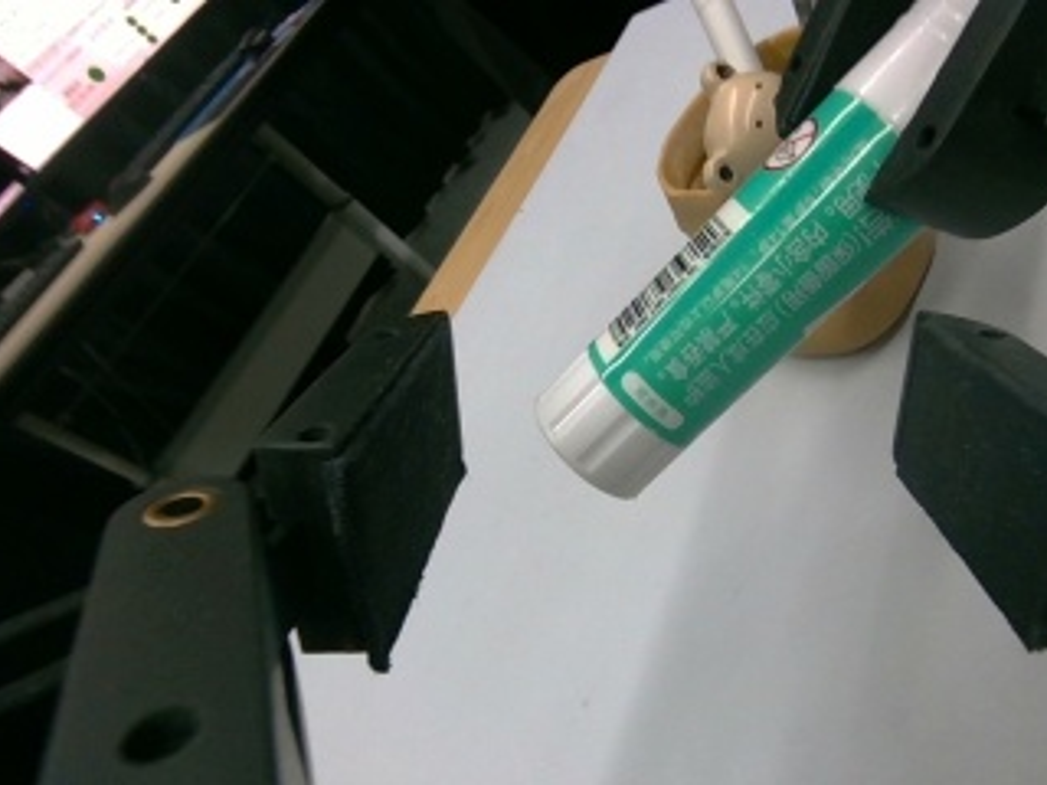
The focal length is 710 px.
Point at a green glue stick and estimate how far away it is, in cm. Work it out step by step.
Position in the image: (796, 240)
Opposite edges: (734, 196), (843, 300)
Apparent span = √((843 - 734)² + (300 - 196)²) = 151 px
True span ≈ 2.3 cm
Depth = focal length × true span / apparent span = 710 × 2.3 / 151 = 10.8 cm
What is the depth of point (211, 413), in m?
1.566
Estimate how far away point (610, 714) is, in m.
0.219
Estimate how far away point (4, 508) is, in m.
1.345
